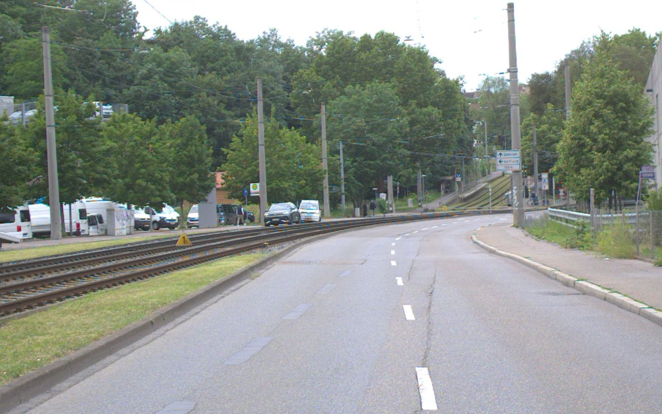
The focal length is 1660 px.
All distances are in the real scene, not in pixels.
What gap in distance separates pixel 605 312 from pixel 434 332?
4.09 metres

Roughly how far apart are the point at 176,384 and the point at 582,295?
13.3 meters

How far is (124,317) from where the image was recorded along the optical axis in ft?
65.8

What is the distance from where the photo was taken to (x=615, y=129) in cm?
5747

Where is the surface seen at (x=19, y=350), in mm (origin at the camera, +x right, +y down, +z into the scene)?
(-3089, 1416, 16435)

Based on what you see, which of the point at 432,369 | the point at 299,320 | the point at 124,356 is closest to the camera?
the point at 432,369

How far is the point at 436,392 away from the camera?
1305 centimetres

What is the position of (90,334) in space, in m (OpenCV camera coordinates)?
(-2.59, 1.37, 17.87)

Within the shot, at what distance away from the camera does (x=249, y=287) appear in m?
28.8

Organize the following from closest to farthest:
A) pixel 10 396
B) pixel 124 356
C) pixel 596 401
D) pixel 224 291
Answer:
pixel 10 396 → pixel 596 401 → pixel 124 356 → pixel 224 291

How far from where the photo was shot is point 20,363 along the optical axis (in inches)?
571

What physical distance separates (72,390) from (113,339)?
3541mm

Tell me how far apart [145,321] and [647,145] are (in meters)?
41.1

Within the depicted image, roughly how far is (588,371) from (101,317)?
755cm

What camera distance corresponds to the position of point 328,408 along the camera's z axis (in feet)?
40.0

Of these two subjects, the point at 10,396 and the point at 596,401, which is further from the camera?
the point at 596,401

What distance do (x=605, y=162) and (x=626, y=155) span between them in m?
1.09

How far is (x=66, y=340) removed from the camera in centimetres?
1735

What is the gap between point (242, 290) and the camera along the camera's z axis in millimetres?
27668

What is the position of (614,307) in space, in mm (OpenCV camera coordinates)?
(3960, 1390, 23064)

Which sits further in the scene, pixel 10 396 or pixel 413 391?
pixel 413 391

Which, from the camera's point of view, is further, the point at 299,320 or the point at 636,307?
the point at 636,307

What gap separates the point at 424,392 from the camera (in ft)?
42.7
